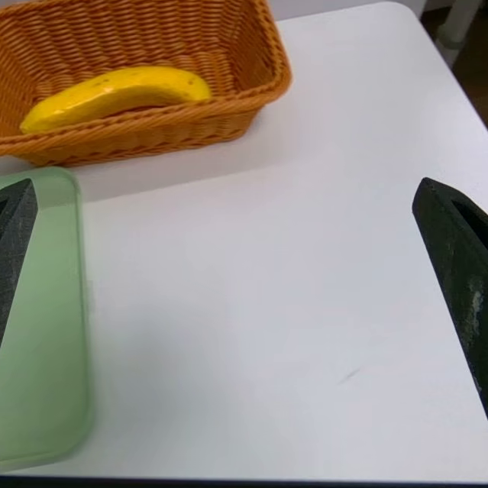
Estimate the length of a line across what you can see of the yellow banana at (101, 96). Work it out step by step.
Actual size ≈ 17.1 cm
Opposite edges: (29, 111), (200, 77)
Size in the image = √((200 - 29)² + (111 - 77)²) = 174 px
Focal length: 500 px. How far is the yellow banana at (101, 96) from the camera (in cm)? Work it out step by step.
Depth = focal length · actual size / size in the image = 500 · 17.1 / 174 = 49.1 cm
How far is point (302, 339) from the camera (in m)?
0.397
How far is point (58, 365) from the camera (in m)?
0.404
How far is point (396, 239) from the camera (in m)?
0.433
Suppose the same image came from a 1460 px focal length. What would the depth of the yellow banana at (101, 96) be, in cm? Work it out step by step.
Depth = focal length · actual size / size in the image = 1460 · 17.1 / 174 = 143.5 cm
